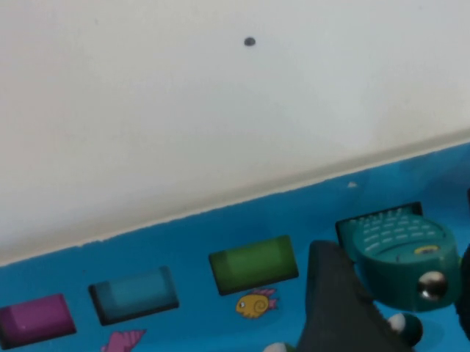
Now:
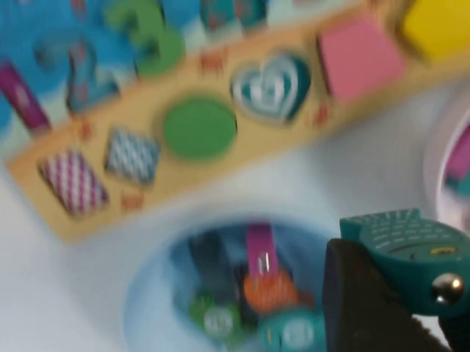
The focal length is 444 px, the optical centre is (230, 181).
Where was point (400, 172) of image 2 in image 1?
out of view
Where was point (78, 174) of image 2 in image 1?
out of view
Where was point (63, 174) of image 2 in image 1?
out of view
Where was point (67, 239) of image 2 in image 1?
out of view
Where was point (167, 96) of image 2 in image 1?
out of view
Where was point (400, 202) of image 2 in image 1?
out of view
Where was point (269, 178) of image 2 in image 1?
out of view
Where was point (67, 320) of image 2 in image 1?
out of view
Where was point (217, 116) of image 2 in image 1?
out of view
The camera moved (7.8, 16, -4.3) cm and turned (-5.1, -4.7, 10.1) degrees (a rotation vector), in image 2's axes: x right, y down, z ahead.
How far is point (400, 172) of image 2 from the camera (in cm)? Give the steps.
In image 1: out of view, so can't triangulate
Depth ≈ 20.6 cm
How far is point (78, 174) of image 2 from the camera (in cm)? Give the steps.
In image 1: out of view, so can't triangulate
Depth ≈ 20.5 cm
